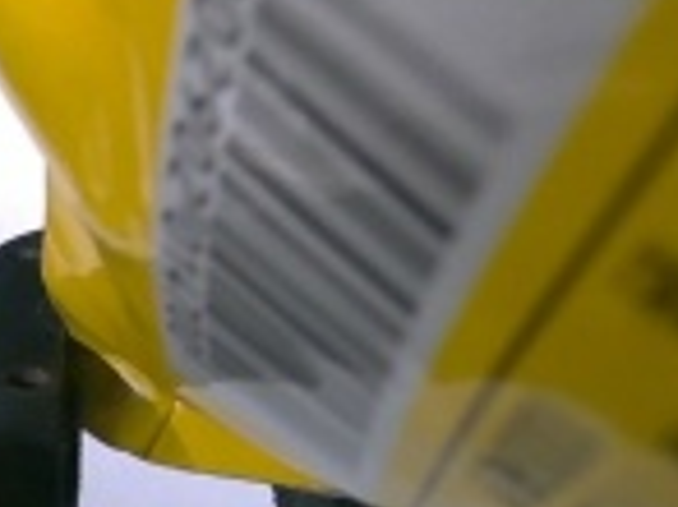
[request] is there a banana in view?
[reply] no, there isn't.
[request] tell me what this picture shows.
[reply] a blurry close-up of a shiny yellow plastic package with a white barcode label, with dark gripper parts at the edge.
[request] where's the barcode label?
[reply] the barcode label is on the shiny yellow package.
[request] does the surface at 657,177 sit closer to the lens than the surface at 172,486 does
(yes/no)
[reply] yes
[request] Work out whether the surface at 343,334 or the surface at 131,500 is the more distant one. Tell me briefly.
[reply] the surface at 131,500
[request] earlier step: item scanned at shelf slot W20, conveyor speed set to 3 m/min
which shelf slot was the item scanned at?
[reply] slot W20
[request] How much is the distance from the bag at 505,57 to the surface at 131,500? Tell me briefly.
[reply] ~21.0 cm
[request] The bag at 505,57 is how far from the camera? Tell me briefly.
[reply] That's 4.5 cm.
